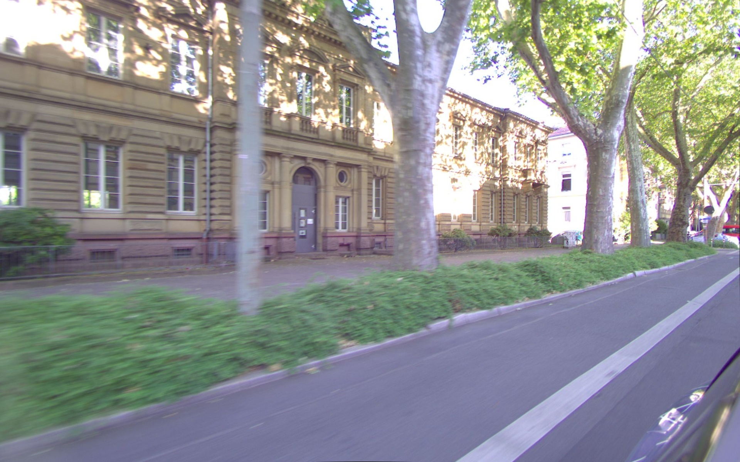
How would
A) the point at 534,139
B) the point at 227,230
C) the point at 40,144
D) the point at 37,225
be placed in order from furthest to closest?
1. the point at 534,139
2. the point at 227,230
3. the point at 40,144
4. the point at 37,225

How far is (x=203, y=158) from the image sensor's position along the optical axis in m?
14.8

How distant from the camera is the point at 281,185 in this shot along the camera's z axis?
53.2 ft

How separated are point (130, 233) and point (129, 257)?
81 centimetres

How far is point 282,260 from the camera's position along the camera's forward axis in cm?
1509

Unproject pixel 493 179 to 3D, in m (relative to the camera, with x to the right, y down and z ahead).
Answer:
(9.84, -3.47, 29.27)

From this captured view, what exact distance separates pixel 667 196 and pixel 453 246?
7185 cm

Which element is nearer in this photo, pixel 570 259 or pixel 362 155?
pixel 570 259

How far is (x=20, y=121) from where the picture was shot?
36.9ft

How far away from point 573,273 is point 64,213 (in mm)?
14961

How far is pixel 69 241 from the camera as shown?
10523 mm

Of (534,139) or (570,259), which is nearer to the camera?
(570,259)

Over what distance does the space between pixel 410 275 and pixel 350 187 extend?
511 inches

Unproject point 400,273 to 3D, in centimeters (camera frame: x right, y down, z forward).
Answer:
(62, 79, 665)

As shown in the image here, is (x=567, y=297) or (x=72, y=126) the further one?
(x=72, y=126)

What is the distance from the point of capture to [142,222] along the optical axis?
13.4m

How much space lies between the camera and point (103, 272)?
11636 millimetres

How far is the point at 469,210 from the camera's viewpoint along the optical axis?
26980 mm

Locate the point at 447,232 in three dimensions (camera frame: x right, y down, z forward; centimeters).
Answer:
(473, 31, 2205)

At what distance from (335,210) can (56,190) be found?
34.3 ft

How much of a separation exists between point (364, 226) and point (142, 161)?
32.4ft

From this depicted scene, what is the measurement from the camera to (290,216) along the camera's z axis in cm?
1671

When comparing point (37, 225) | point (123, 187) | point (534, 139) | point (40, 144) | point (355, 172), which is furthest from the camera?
point (534, 139)
